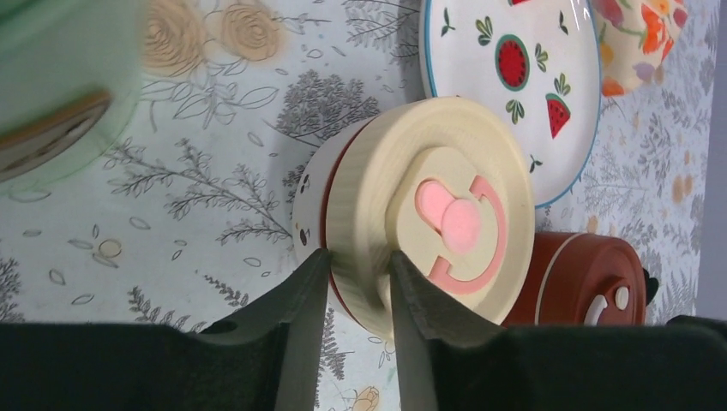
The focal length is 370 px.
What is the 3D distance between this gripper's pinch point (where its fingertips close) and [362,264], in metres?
0.01

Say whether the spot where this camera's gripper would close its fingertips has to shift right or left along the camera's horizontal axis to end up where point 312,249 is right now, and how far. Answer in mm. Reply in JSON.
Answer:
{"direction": "left", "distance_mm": 21}

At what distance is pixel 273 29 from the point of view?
17.9 cm

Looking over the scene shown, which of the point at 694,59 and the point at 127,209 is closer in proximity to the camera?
the point at 127,209

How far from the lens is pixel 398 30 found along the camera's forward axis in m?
0.22

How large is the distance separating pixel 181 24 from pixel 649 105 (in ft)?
1.64

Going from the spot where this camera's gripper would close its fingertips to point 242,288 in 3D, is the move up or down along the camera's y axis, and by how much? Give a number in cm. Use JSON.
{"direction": "down", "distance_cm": 1.9}

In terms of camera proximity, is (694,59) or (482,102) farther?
(694,59)

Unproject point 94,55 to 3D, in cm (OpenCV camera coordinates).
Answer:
(-10.5, -6.0, 14.1)

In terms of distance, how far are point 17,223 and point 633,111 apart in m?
0.52

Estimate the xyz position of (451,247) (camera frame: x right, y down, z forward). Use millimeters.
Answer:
(38, 16, 162)

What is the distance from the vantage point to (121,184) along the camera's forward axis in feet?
0.48

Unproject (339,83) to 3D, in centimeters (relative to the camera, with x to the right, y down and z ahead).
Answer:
(-1.4, -6.9, 20.1)

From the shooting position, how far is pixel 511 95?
0.27m

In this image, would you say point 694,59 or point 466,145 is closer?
point 466,145

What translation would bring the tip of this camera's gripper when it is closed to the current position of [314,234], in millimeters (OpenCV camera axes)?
(-19, -8, 7)

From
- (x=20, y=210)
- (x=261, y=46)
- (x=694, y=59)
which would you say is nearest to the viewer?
(x=20, y=210)

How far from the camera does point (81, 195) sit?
141 mm

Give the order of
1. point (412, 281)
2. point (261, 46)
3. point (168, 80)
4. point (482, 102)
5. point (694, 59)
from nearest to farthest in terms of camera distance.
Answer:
point (412, 281)
point (168, 80)
point (261, 46)
point (482, 102)
point (694, 59)

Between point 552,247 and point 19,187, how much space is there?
11.33 inches

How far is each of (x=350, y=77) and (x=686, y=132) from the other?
1.768ft

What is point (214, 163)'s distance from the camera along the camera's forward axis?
6.58 inches

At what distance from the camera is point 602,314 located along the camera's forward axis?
0.25 m

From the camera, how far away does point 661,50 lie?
314 millimetres

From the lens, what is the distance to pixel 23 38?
0.13 metres

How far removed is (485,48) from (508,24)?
0.04 metres

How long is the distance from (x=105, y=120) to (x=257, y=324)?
0.12 meters
